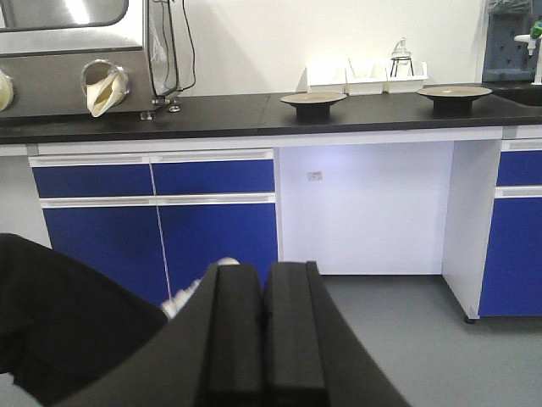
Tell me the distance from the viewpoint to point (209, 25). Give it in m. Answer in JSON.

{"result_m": 1.85}

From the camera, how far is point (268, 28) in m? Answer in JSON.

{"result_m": 1.83}

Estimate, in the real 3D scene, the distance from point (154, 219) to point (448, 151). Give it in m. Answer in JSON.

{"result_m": 1.10}

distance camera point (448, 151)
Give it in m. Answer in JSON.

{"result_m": 1.59}

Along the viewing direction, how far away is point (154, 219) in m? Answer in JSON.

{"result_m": 1.38}

